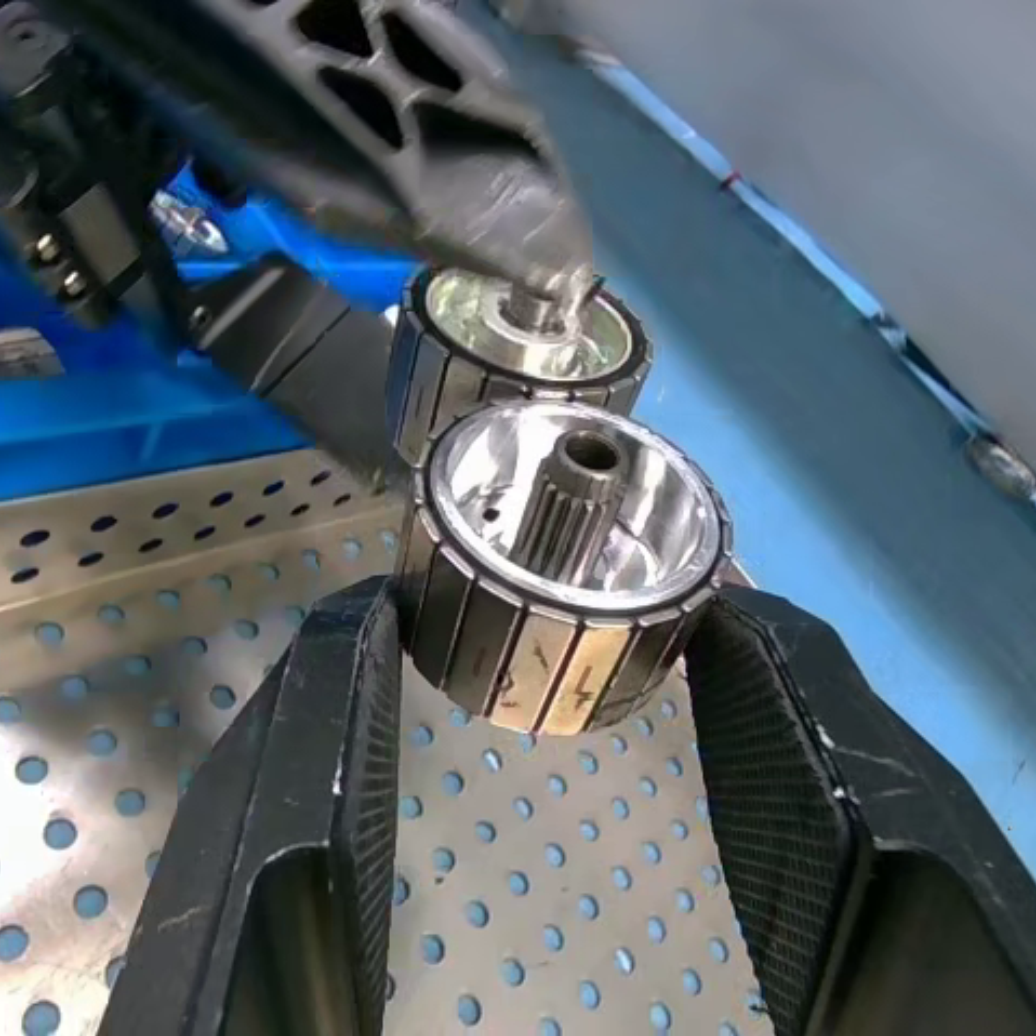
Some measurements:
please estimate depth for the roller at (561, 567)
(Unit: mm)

86 mm.

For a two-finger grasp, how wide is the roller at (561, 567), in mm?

32 mm.

